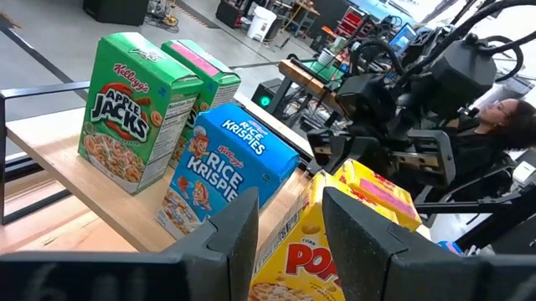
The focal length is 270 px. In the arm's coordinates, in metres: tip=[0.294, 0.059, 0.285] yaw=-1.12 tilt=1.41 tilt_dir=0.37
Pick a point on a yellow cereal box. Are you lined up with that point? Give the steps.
Yellow cereal box: at (382, 192)
Spot straight below the gripper: below the image
Offset right in the image ~ 0.097 m
Offset up in the image ~ 0.083 m
Image right, in the arm's axes = (cos(yaw), sin(yaw)) = (cos(-1.12), sin(-1.12)) = (0.436, -0.900)
Image up, in the arm's axes = (-sin(yaw), cos(yaw)) = (0.900, 0.436)
Move = offset right * image right + offset up * image up = 0.097 * (0.436, -0.900) + 0.083 * (0.900, 0.436) = (0.117, -0.051) m
Target = tip + move = (0.294, 0.059) + (0.117, -0.051) = (0.411, 0.008) m
Length of the move = sqrt(0.117**2 + (-0.051)**2) = 0.128 m
Lined up (within 0.02 m)? 0.128 >= 0.02, so no
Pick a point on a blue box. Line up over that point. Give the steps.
Blue box: at (237, 158)
Spot straight below the gripper: below the image
Offset right in the image ~ -0.018 m
Offset up in the image ~ 0.076 m
Image right, in the arm's axes = (cos(yaw), sin(yaw)) = (cos(-1.12), sin(-1.12)) = (0.436, -0.900)
Image up, in the arm's axes = (-sin(yaw), cos(yaw)) = (0.900, 0.436)
Move = offset right * image right + offset up * image up = -0.018 * (0.436, -0.900) + 0.076 * (0.900, 0.436) = (0.061, 0.049) m
Target = tip + move = (0.294, 0.059) + (0.061, 0.049) = (0.355, 0.108) m
Length of the move = sqrt(0.061**2 + 0.049**2) = 0.078 m
Lined up to begin with (within 0.02 m)? 0.078 >= 0.02, so no
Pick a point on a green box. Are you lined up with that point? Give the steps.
Green box: at (144, 88)
Spot straight below the gripper: below the image
Offset right in the image ~ -0.100 m
Offset up in the image ~ 0.121 m
Image right, in the arm's axes = (cos(yaw), sin(yaw)) = (cos(-1.12), sin(-1.12)) = (0.436, -0.900)
Image up, in the arm's axes = (-sin(yaw), cos(yaw)) = (0.900, 0.436)
Move = offset right * image right + offset up * image up = -0.100 * (0.436, -0.900) + 0.121 * (0.900, 0.436) = (0.065, 0.143) m
Target = tip + move = (0.294, 0.059) + (0.065, 0.143) = (0.359, 0.202) m
Length of the move = sqrt(0.065**2 + 0.143**2) = 0.157 m
Lined up (within 0.02 m)? 0.157 >= 0.02, so no
